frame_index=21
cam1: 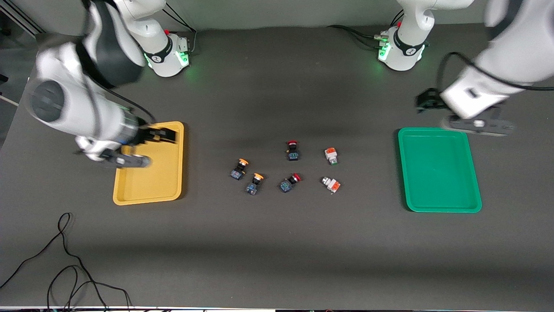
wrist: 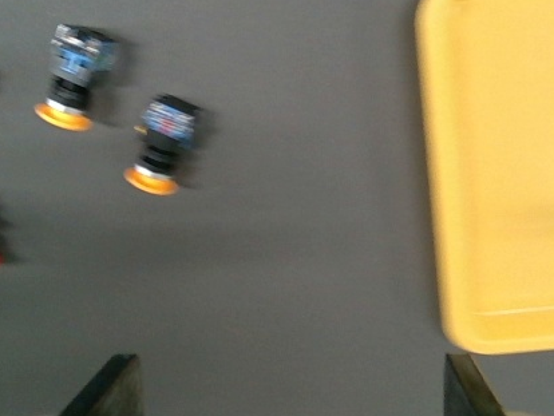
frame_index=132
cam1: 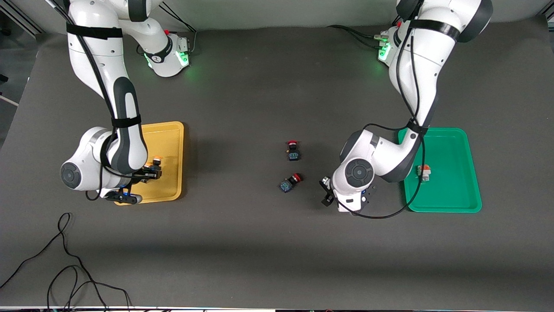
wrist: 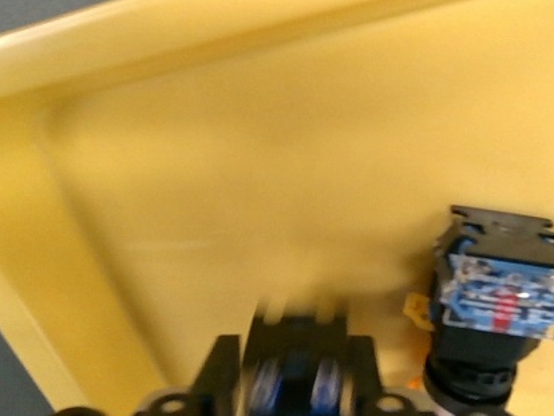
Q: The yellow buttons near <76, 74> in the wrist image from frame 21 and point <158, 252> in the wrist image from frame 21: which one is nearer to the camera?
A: the yellow buttons near <76, 74> in the wrist image from frame 21
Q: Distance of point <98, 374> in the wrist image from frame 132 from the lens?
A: ~0.193 metres
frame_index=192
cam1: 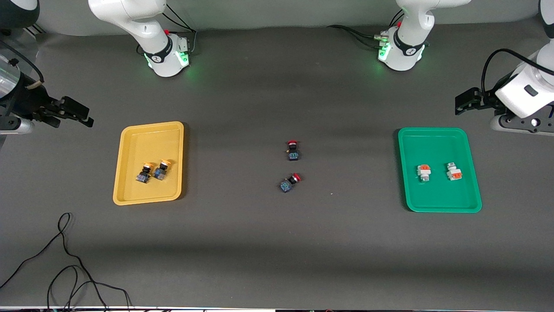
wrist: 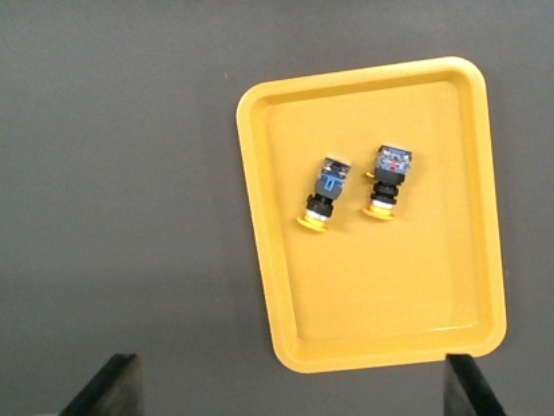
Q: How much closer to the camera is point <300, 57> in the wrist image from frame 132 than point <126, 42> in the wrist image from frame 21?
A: 0.283 metres
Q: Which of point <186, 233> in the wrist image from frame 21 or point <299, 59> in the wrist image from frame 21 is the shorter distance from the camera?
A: point <299, 59> in the wrist image from frame 21
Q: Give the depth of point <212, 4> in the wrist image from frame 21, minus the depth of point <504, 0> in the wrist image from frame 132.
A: 0.276 metres
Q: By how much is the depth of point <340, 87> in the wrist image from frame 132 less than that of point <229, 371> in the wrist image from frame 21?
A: 0.404 metres
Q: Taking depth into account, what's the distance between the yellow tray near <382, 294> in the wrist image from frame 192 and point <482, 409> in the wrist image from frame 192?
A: ~0.499 metres
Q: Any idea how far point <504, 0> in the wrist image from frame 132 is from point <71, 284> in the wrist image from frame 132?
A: ~0.163 metres
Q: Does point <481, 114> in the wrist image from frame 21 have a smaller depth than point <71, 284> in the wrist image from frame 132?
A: no
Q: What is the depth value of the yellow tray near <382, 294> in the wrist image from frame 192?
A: ~0.605 metres
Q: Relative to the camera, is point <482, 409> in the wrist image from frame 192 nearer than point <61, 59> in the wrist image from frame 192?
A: yes
